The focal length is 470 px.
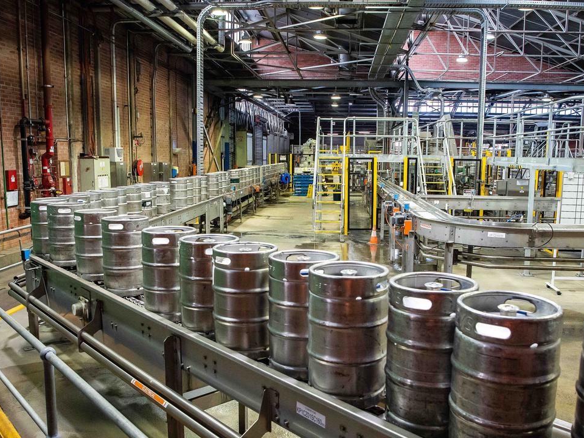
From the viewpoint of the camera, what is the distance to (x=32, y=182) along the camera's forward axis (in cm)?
890

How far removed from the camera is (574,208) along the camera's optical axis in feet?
21.8

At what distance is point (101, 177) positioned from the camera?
1041cm

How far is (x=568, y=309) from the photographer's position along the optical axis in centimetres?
615

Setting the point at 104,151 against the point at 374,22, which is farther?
the point at 374,22

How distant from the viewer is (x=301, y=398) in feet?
7.21

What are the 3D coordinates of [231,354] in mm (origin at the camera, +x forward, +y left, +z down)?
(2552, 321, 724)

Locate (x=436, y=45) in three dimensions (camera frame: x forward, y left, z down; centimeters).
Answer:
(2150, -668, -803)

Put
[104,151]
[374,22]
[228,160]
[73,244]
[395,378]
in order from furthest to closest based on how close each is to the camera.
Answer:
[228,160], [374,22], [104,151], [73,244], [395,378]

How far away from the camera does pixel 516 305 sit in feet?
6.42

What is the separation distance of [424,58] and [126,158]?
14.9 metres

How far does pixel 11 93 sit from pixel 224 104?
41.5 ft

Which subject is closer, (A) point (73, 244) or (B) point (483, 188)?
(A) point (73, 244)

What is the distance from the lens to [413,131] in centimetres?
1267

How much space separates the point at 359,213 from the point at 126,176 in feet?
26.1

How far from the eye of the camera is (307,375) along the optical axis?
8.20 ft

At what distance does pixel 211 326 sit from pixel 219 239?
56 centimetres

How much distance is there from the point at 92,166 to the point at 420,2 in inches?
290

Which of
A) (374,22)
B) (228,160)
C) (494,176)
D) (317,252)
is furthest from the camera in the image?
(228,160)

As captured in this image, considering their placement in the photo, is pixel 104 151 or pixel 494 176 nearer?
pixel 104 151

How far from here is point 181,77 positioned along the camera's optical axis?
17556 mm

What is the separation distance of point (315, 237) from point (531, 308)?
9539mm

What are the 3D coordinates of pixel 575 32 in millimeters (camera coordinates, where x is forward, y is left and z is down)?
(14108, -8734, -5754)
